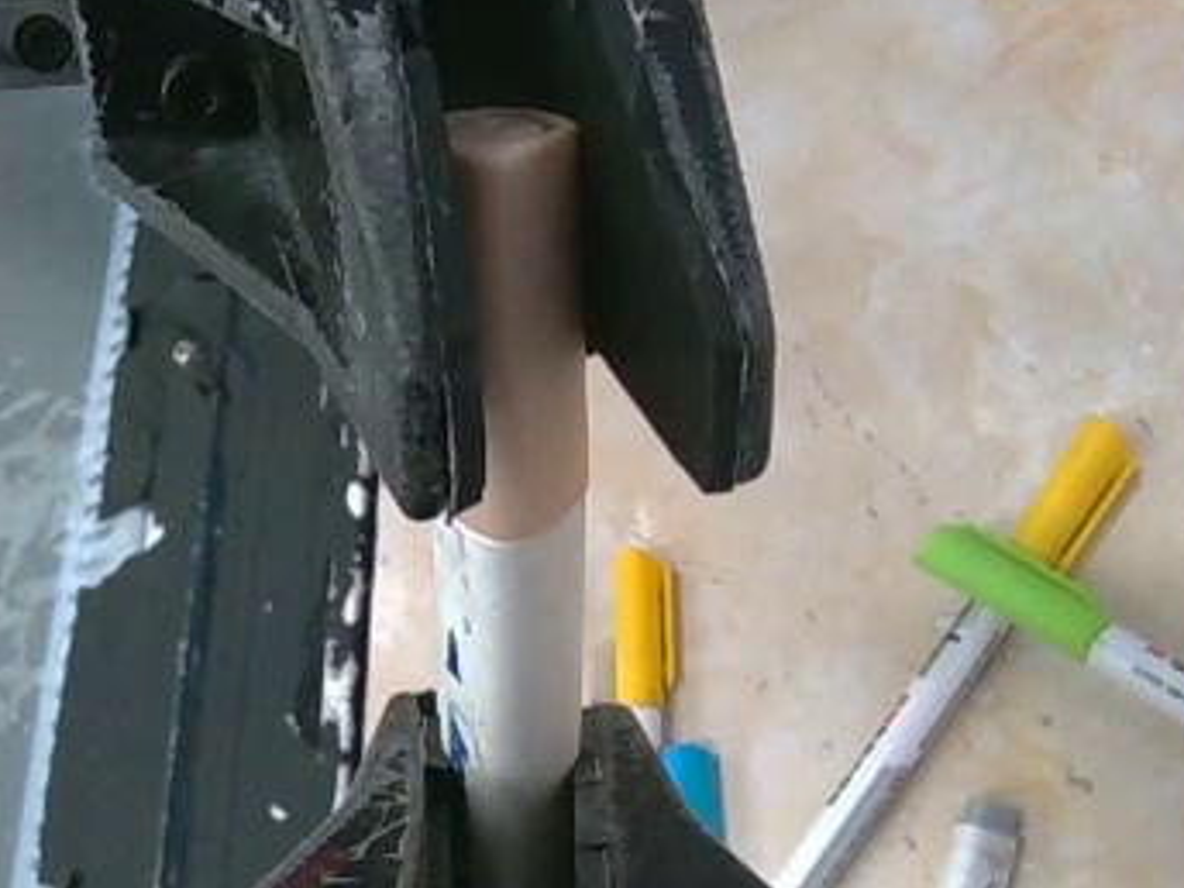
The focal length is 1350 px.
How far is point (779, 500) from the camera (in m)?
0.337
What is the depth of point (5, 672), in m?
0.453
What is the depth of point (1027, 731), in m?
0.287
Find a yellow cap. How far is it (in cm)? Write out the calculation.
Location: (1075, 500)
Edges: (1038, 559), (1118, 431)
Apparent size = √((1118 - 1038)² + (559 - 431)²) = 151 px
True size ≈ 3.3 cm
Distance = focal length · true size / apparent size = 1350 · 3.3 / 151 = 29.5 cm
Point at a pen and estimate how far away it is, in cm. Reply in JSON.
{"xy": [968, 559], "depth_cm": 28.4}
